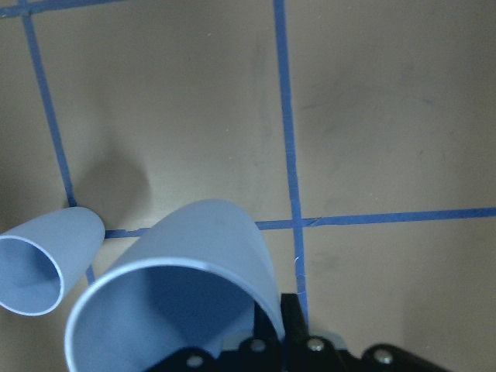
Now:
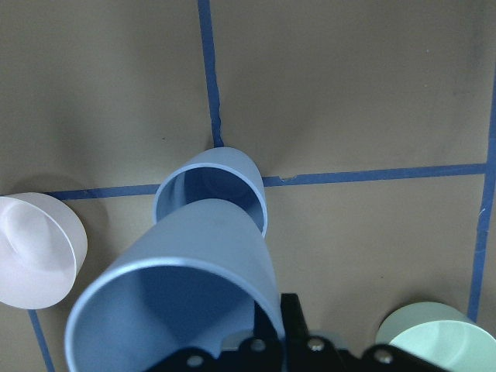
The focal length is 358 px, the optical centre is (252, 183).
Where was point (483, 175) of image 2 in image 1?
[291, 229]
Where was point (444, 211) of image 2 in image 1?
hidden
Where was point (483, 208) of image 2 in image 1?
[296, 257]
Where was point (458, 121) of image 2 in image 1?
[262, 185]
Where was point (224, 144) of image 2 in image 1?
[77, 204]
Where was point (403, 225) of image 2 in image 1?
hidden
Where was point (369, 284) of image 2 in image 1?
hidden
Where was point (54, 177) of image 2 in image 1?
out of view
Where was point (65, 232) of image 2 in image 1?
out of view
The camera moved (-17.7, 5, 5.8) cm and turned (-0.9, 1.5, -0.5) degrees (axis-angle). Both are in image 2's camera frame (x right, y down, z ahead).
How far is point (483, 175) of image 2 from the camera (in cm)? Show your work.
Same point in image 1: (291, 229)
Lens distortion: small
Without the rotation = (291, 229) rotated by (0.9, -1.5, 0.5) degrees = (281, 223)
Shift in x = 281 - 483 = -202 px
Pixels from centre = 281 - 252 = 29 px
Depth = (focal length · move right - pixels from centre · move ahead) / shift = (358 · (-17.7) - 29 · 5.8) / (-202) = (-6336.6 - 168.2) / (-202) = -6504.8 / (-202) = 32.2 cm
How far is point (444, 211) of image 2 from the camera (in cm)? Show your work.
Same point in image 1: hidden, so can't triangulate
Depth ≈ 33.4 cm
